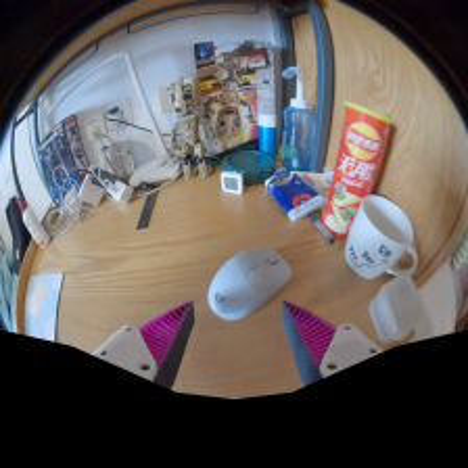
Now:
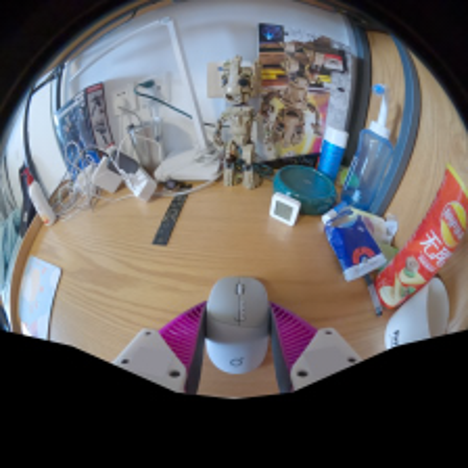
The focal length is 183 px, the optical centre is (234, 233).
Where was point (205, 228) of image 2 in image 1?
[175, 210]
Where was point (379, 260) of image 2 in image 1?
[318, 199]
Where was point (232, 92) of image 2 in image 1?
[179, 106]
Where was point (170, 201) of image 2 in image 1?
[145, 199]
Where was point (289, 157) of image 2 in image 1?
[234, 147]
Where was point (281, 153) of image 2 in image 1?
[226, 145]
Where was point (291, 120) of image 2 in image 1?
[229, 116]
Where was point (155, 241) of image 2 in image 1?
[138, 227]
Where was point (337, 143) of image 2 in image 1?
[269, 125]
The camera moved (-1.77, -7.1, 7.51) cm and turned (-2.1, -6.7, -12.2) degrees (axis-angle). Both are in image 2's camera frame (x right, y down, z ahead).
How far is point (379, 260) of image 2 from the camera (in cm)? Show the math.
Same point in image 1: (318, 199)
Lens distortion: too large to triangulate
Depth ≈ 19.6 cm
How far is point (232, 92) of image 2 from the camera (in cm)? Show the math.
Same point in image 1: (179, 106)
Lens distortion: too large to triangulate
Depth ≈ 23.4 cm
